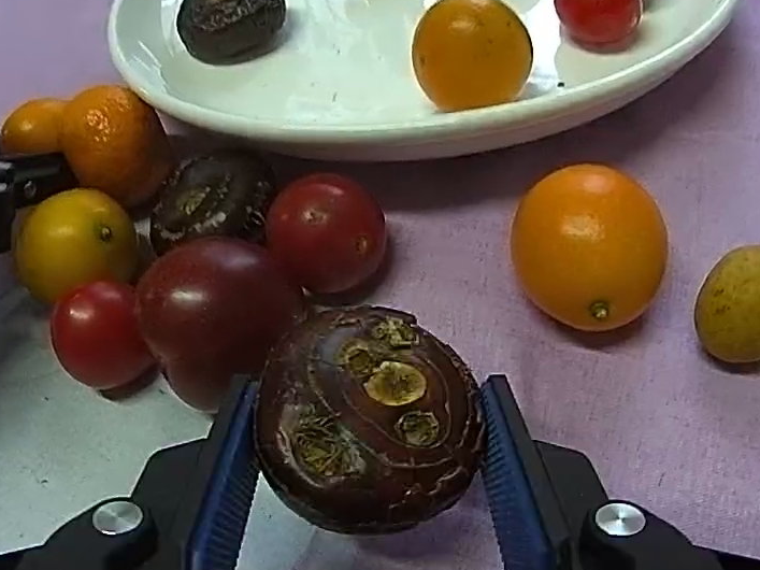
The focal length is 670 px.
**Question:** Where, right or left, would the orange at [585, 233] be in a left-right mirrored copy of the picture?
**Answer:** left

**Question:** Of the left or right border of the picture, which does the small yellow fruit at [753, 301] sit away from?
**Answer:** left

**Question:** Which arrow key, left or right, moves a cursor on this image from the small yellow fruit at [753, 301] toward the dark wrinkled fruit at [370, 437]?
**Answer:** left

